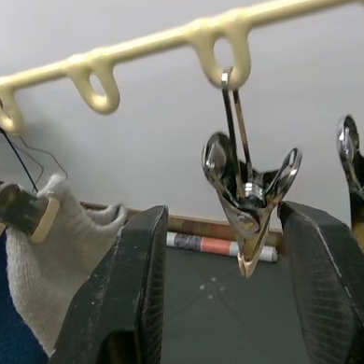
Estimate the true distance between the spot at (92, 317) and the bare metal clip seen at (248, 188).
Answer:
6.5 centimeters
How far into the scene is the bare metal clip seen at (248, 188), counting from the camera?
Answer:
11.4 centimeters
For my depth test, please say which of the spot at (358, 260) and the spot at (257, 189) is the farther object.
Answer:
the spot at (257, 189)
Please report the distance between the lens and the spot at (113, 306).
Answer:
6.4 centimeters
Compute the norm of the vector from the spot at (142, 356) to the spot at (159, 239).
Answer:
2.7 centimeters
Which one is closer to the lens, the spot at (92, 317) or the spot at (159, 239), in this image?
Answer:
the spot at (92, 317)
